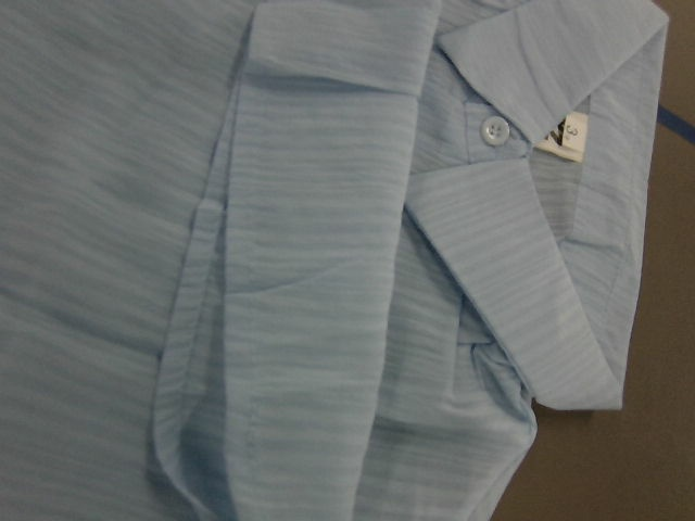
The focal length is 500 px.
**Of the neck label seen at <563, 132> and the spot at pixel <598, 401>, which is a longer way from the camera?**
neck label seen at <563, 132>

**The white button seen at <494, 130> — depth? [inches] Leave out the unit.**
8.2

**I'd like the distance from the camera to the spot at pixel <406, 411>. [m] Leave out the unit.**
0.169

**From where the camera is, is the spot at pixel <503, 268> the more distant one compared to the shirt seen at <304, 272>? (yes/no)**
Yes

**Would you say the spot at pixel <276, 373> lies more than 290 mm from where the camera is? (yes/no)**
No

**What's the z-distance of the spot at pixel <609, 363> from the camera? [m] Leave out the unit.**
0.205

